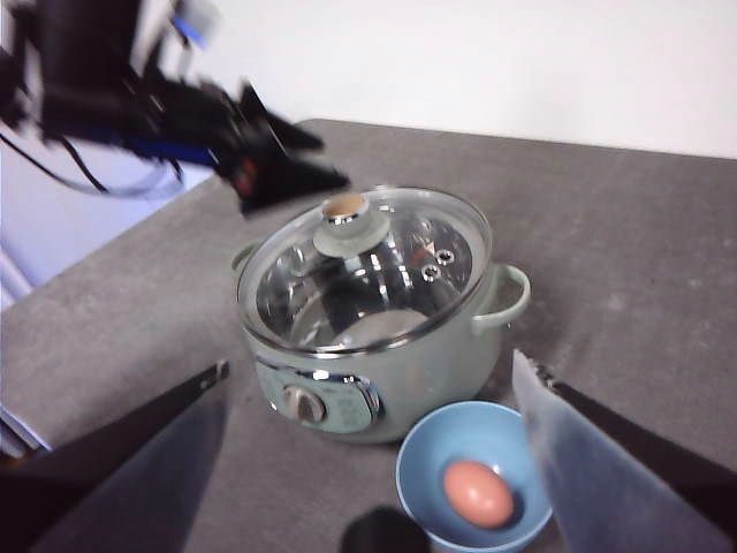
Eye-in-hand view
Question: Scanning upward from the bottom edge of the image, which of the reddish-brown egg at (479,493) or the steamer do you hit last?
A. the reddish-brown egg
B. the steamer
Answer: B

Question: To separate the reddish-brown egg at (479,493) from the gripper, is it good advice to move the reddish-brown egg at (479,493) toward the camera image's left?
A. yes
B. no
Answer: B

